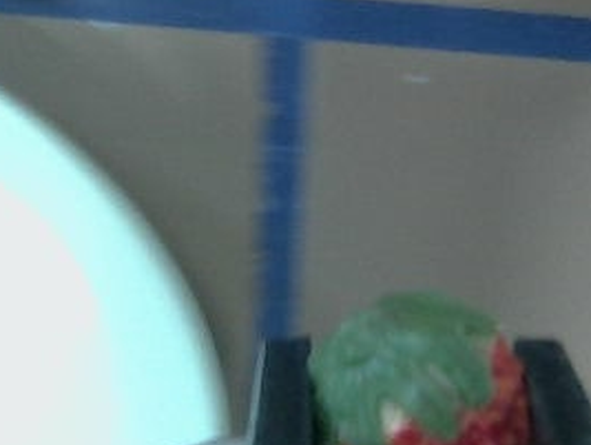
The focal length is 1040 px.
1. Based on this photo, what's the distance between the surface at x=71, y=286 and the surface at x=164, y=231? Measure in centimeters.
2.4 cm
2. For this image, determine the depth of the surface at x=71, y=286. Measure in centimeters.
23.5 cm
3. i need the depth for the surface at x=330, y=386
Measure in centimeters.
14.0 cm
4. Can you tell how far the surface at x=523, y=235 is from the camera? Measure in centimeters.
23.6 cm
5. Which of these two is further from the camera: the surface at x=286, y=315, the surface at x=516, y=392?
the surface at x=286, y=315
6. How much distance separates the camera from the surface at x=512, y=23? Measure in centimeters.
21.3 cm
